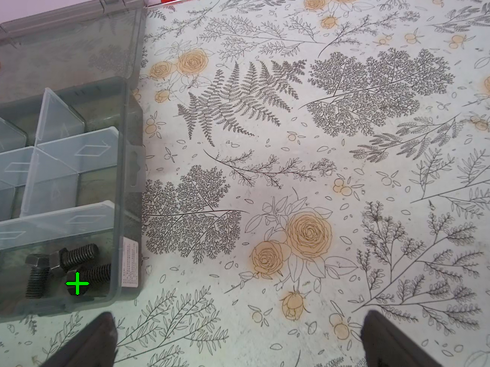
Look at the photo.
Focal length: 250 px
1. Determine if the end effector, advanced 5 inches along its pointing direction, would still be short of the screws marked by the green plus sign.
no
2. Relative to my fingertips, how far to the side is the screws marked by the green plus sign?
left: 5.2 inches
